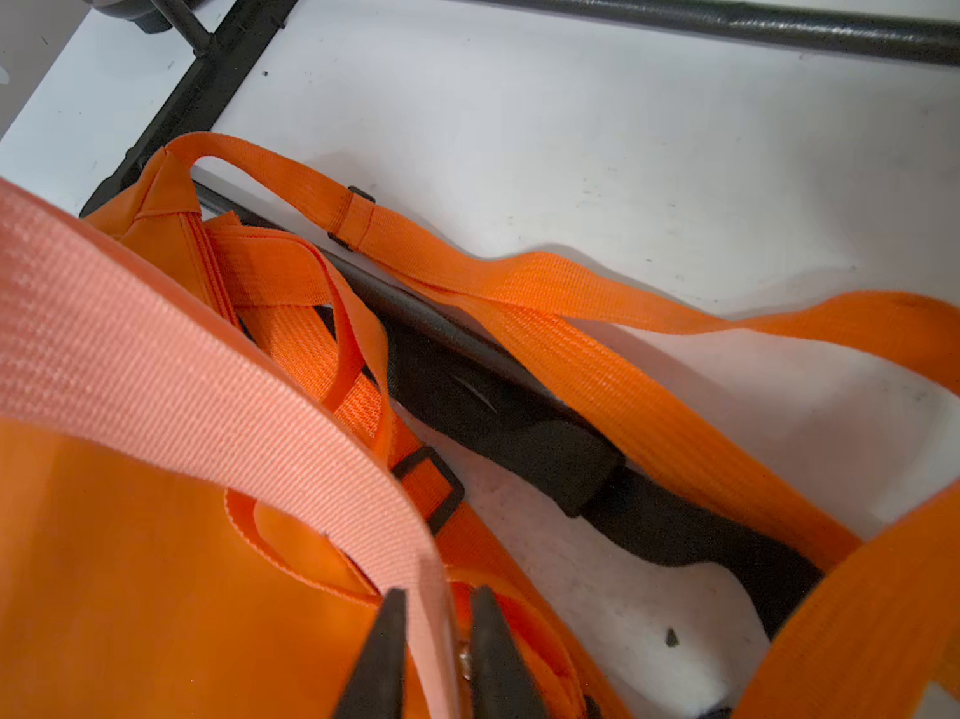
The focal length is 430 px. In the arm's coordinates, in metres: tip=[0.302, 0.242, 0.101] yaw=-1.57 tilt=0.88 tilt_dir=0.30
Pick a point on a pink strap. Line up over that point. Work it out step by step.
Pink strap: pixel (95, 343)
Going straight down, the gripper lands at: (439, 609)
Offset right in the picture: about -0.060 m
Offset up in the picture: about 0.049 m
Picture right, in the arm's axes = (cos(yaw), sin(yaw)) = (cos(-1.57), sin(-1.57)) = (0.001, -1.000)
Picture up, in the arm's axes = (-sin(yaw), cos(yaw)) = (1.000, 0.001)
Move = offset right * picture right + offset up * picture up = -0.060 * (0.001, -1.000) + 0.049 * (1.000, 0.001) = (0.049, 0.060) m
New position = tip + move = (0.302, 0.242) + (0.049, 0.060) = (0.351, 0.302) m
Distance to move = sqrt(0.049^2 + 0.060^2) = 0.077 m
Lined up to begin with (within 0.02 m)? 0.077 >= 0.02, so no
